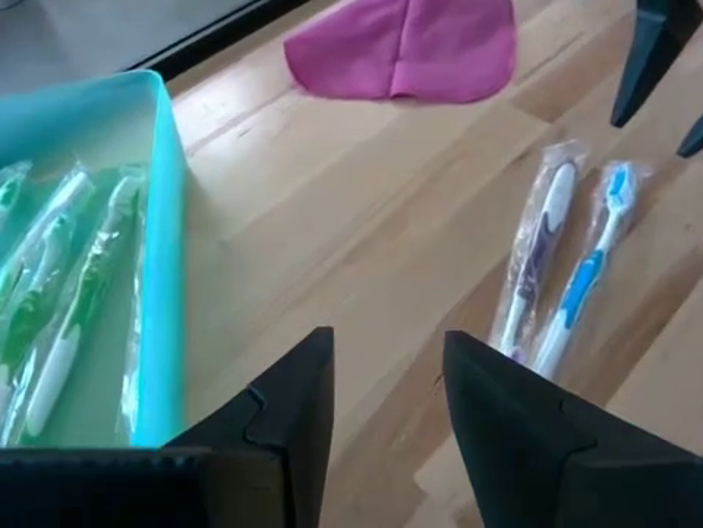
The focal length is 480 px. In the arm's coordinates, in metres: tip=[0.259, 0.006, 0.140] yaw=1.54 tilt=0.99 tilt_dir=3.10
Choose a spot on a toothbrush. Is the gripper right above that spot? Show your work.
Toothbrush: pixel (621, 188)
Spot straight below the gripper: (361, 487)
Gap right in the image ≈ 0.165 m
Gap up in the image ≈ 0.167 m
Image right, in the arm's axes = (cos(yaw), sin(yaw)) = (cos(1.54), sin(1.54)) = (0.031, 1.000)
Image up, in the arm's axes = (-sin(yaw), cos(yaw)) = (-1.000, 0.031)
Move = gap right × image right + gap up × image up = 0.165 × (0.031, 1.000) + 0.167 × (-1.000, 0.031) = (-0.162, 0.170) m
Target = tip + move = (0.259, 0.006) + (-0.162, 0.170) = (0.097, 0.176) m
Length of the move = √((-0.162)² + 0.170²) = 0.235 m
Lined up (within 0.02 m)? 0.235 ≥ 0.02, so no
